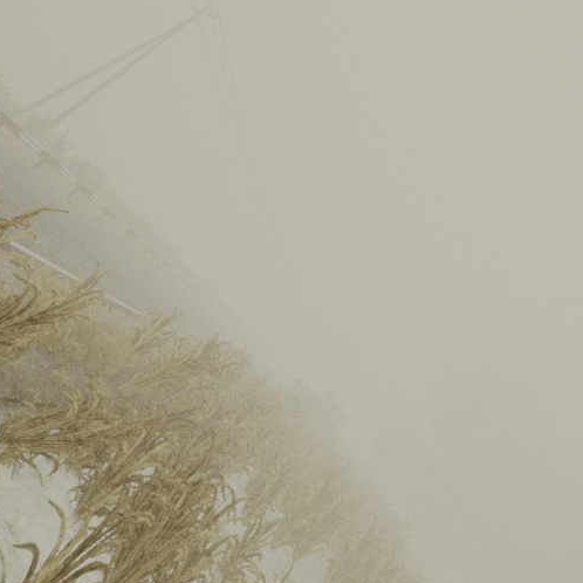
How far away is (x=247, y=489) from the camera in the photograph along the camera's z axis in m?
9.70

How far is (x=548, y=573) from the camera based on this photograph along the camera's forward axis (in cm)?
2763

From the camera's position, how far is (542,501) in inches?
1236

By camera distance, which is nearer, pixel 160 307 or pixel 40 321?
pixel 40 321

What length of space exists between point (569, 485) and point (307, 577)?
33.5 meters

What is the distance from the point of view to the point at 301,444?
14.7 m

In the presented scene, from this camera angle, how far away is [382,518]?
55.4 feet

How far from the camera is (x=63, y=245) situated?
30.6 ft

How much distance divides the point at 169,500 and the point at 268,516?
23.3 feet

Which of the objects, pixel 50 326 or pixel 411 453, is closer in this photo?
pixel 50 326

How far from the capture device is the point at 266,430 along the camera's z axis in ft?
32.7

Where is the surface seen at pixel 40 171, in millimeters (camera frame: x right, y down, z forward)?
(-10520, -5027, 14520)

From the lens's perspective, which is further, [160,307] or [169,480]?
[160,307]

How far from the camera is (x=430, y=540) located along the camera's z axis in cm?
3231

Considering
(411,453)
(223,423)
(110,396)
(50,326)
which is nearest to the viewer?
(50,326)

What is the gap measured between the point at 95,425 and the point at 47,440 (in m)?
0.48

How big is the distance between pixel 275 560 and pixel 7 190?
10.5 m

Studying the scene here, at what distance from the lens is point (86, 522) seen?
2933mm

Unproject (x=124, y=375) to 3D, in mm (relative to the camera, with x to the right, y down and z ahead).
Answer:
(-3443, 1679, 7598)

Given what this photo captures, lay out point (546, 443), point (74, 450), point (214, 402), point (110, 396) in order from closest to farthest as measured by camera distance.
1. point (74, 450)
2. point (110, 396)
3. point (214, 402)
4. point (546, 443)
